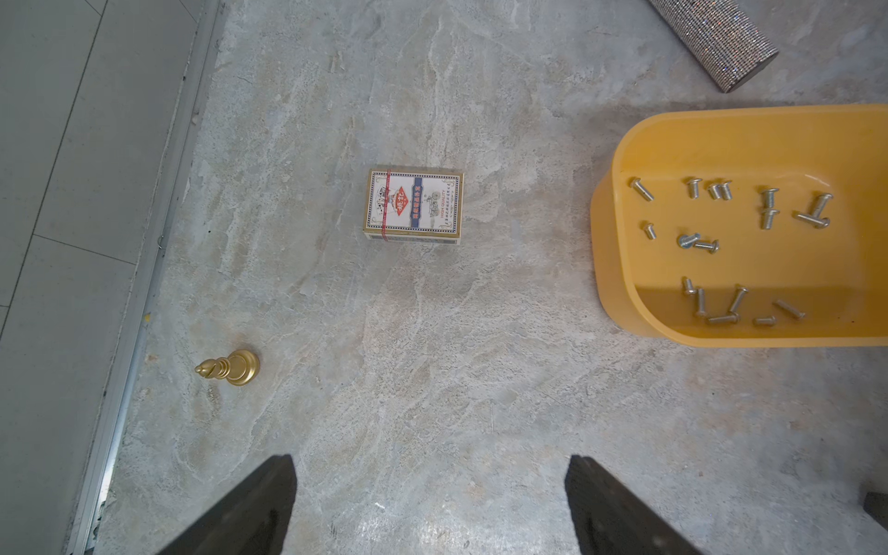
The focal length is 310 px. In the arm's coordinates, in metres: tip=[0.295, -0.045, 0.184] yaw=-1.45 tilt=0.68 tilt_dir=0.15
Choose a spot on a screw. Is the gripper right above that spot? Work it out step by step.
Screw: pixel (636, 186)
Where the gripper would land: (437, 398)
Error right in the image ≈ 0.181 m
Error up in the image ≈ 0.174 m
Image right, in the arm's axes = (cos(yaw), sin(yaw)) = (cos(-1.45), sin(-1.45)) = (0.121, -0.993)
Image up, in the arm's axes = (-sin(yaw), cos(yaw)) = (0.993, 0.121)
Move = error right * image right + error up * image up = 0.181 * (0.121, -0.993) + 0.174 * (0.993, 0.121) = (0.195, -0.159) m
Target = tip + move = (0.295, -0.045) + (0.195, -0.159) = (0.490, -0.204) m
Length of the move = sqrt(0.195^2 + (-0.159)^2) = 0.252 m
Lined up (within 0.02 m)? 0.252 >= 0.02, so no
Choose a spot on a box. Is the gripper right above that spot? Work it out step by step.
Box: pixel (414, 201)
Where the gripper would land: (437, 398)
Error right in the image ≈ -0.020 m
Error up in the image ≈ 0.160 m
Image right, in the arm's axes = (cos(yaw), sin(yaw)) = (cos(-1.45), sin(-1.45)) = (0.121, -0.993)
Image up, in the arm's axes = (-sin(yaw), cos(yaw)) = (0.993, 0.121)
Move = error right * image right + error up * image up = -0.020 * (0.121, -0.993) + 0.160 * (0.993, 0.121) = (0.156, 0.039) m
Target = tip + move = (0.295, -0.045) + (0.156, 0.039) = (0.451, -0.006) m
Length of the move = sqrt(0.156^2 + 0.039^2) = 0.161 m
Lined up (within 0.02 m)? 0.161 >= 0.02, so no
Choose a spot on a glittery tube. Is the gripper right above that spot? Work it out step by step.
Glittery tube: pixel (713, 27)
Where the gripper would land: (437, 398)
Error right in the image ≈ 0.250 m
Error up in the image ≈ 0.302 m
Image right, in the arm's axes = (cos(yaw), sin(yaw)) = (cos(-1.45), sin(-1.45)) = (0.121, -0.993)
Image up, in the arm's axes = (-sin(yaw), cos(yaw)) = (0.993, 0.121)
Move = error right * image right + error up * image up = 0.250 * (0.121, -0.993) + 0.302 * (0.993, 0.121) = (0.330, -0.212) m
Target = tip + move = (0.295, -0.045) + (0.330, -0.212) = (0.625, -0.257) m
Length of the move = sqrt(0.330^2 + (-0.212)^2) = 0.392 m
Lined up (within 0.02 m)? 0.392 >= 0.02, so no
